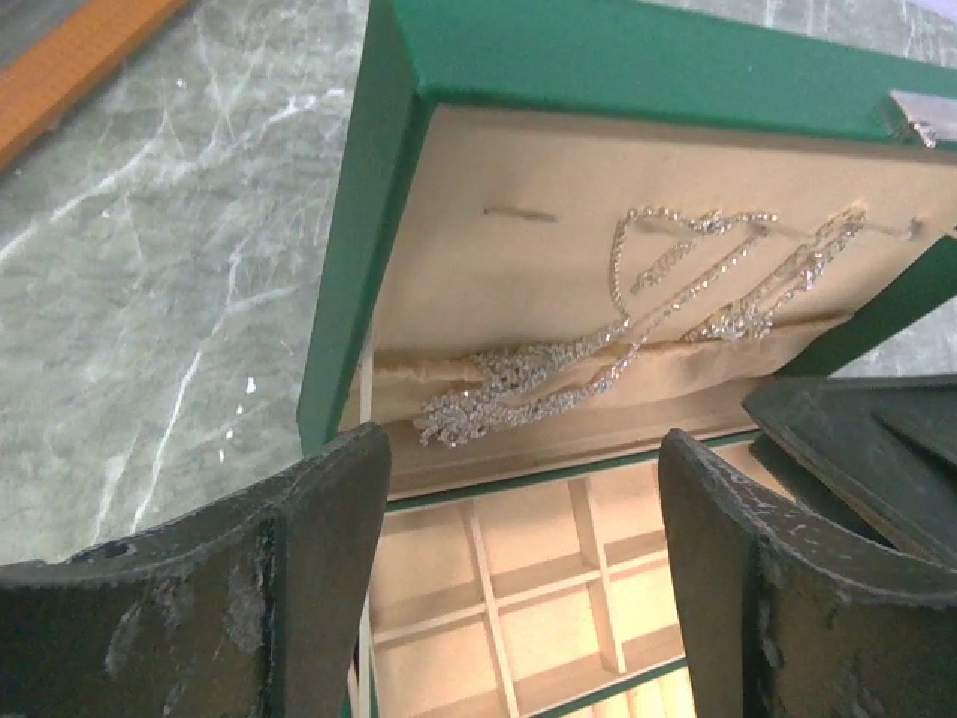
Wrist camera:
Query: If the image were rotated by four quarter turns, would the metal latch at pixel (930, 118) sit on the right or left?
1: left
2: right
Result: 2: right
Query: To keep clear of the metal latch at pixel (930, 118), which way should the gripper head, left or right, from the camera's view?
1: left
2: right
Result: 1: left
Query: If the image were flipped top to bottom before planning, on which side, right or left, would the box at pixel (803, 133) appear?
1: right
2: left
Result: 1: right
